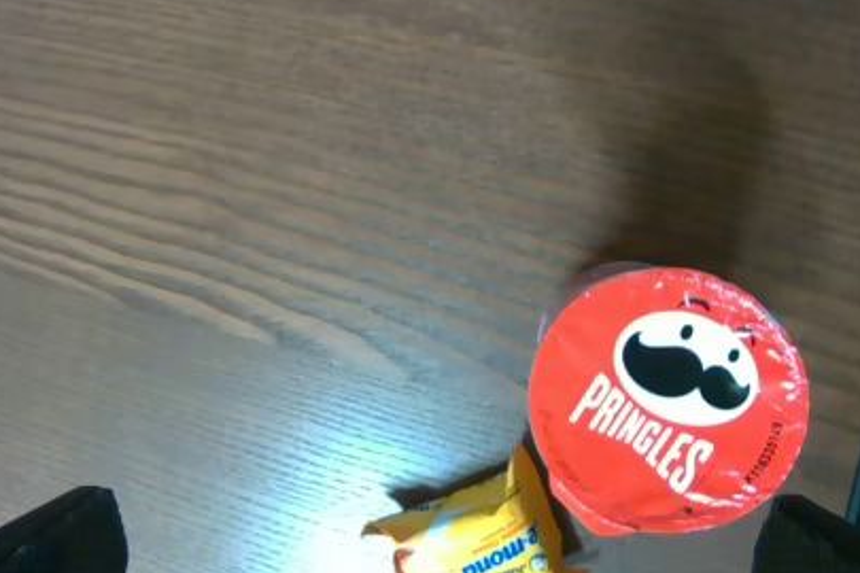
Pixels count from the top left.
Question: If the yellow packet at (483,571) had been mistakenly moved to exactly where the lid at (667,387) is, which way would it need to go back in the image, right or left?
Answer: left

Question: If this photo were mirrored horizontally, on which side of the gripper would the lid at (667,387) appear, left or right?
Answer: left

